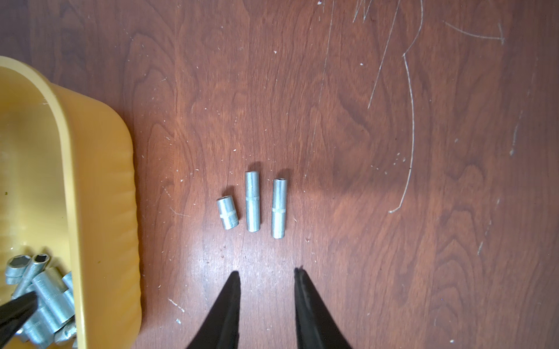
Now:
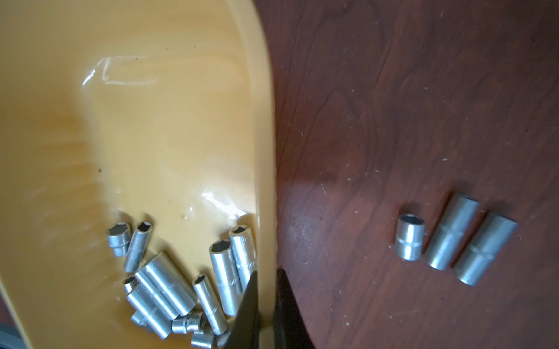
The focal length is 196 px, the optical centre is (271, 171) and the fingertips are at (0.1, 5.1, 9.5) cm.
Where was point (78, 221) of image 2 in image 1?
out of view
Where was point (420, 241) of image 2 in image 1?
[231, 211]
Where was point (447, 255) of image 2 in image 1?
[255, 218]
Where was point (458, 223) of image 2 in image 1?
[251, 191]
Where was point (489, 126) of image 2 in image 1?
[251, 122]
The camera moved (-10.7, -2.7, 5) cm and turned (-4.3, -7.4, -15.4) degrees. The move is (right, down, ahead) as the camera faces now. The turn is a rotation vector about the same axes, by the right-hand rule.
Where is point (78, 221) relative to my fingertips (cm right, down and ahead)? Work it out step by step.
In image 1: out of view, so can't triangulate
Estimated depth: about 15.9 cm
Right of the camera: about -15.7 cm
Down from the camera: about 3.8 cm
Offset = (right, down, depth) - fingertips = (-15.7, 3.8, 15.9) - (0.1, 5.1, 9.5) = (-15.8, -1.3, 6.4) cm
If I closed now, would that point be between the fingertips? no
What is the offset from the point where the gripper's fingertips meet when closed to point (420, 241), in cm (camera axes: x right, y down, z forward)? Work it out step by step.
In image 1: (231, 211)
Lens distortion: small
Corrected for the turn = (231, 211) rotated by (4.3, 7.4, 15.4) degrees = (250, 187)
Parallax in x = 250 - 420 = -170 px
Pixels from centre = 250 - 271 = -21 px
Depth = (focal length * move right - pixels from centre * move ahead) / parallax = (196 * (-10.7) - (-21) * 5) / (-170) = (-2097.2 - (-105)) / (-170) = -1992.2 / (-170) = 11.7 cm
Right of the camera: about 8.9 cm
Down from the camera: about 3.9 cm
Offset = (right, down, depth) - fingertips = (8.9, 3.9, 11.7) - (0.1, 5.1, 9.5) = (8.8, -1.2, 2.2) cm
If I closed now, would that point be between the fingertips? no
